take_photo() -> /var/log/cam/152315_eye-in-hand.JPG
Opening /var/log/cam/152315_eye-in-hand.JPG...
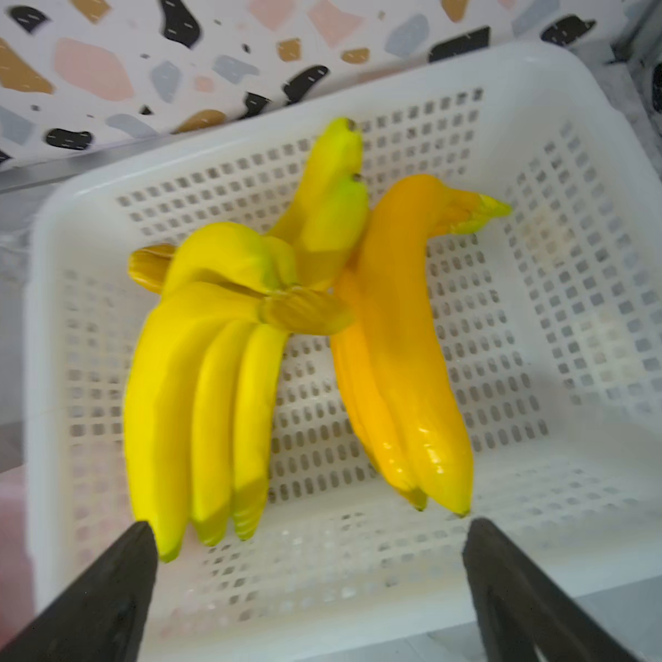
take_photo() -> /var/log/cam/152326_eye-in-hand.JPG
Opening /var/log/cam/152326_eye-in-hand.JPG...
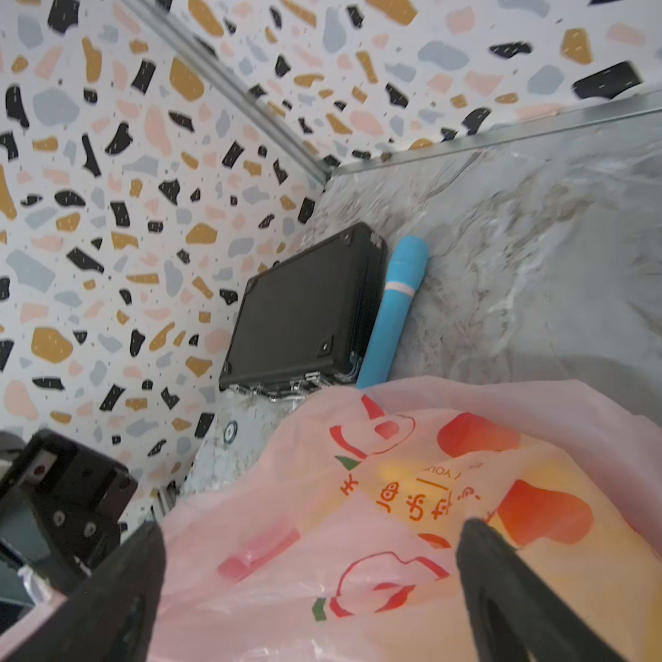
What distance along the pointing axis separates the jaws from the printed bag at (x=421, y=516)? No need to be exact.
About 76 mm, forward only.
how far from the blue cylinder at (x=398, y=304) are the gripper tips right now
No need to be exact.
approx 367 mm
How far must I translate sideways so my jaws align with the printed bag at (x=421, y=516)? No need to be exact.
Probably 58 mm to the right.
